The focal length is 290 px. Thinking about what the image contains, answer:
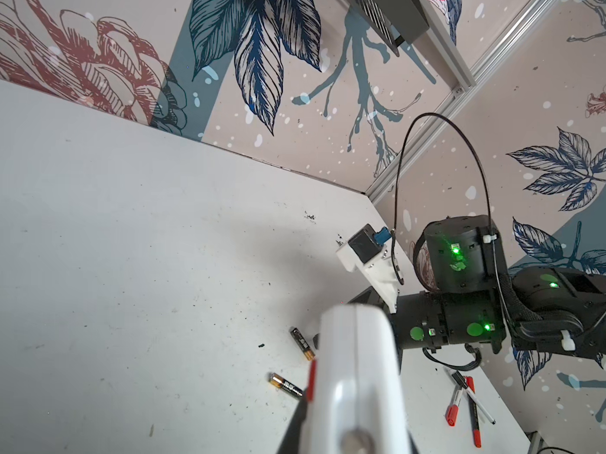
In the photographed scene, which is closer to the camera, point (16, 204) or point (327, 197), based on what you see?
point (16, 204)

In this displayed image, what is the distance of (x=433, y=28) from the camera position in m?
0.569

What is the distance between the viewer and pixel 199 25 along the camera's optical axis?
0.483 meters

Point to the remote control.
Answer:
(353, 376)

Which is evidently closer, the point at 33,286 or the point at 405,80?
the point at 33,286

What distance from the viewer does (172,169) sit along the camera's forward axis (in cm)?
48.1

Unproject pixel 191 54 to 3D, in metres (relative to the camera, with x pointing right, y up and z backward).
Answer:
(-0.173, 0.259, -0.508)

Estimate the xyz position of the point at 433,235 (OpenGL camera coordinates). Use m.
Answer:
(0.134, -0.008, -0.283)

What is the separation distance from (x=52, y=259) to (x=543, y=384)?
0.880m

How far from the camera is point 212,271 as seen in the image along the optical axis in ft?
1.295

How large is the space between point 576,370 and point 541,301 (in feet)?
1.730

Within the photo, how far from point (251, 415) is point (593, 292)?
13.74 inches

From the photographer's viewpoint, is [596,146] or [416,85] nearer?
[596,146]

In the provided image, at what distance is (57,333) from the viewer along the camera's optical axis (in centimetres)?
26.8

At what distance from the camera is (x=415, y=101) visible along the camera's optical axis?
0.763 m

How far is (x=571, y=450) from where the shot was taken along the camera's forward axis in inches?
21.27

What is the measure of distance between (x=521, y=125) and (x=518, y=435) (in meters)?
0.661

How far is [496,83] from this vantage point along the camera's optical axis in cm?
71.6
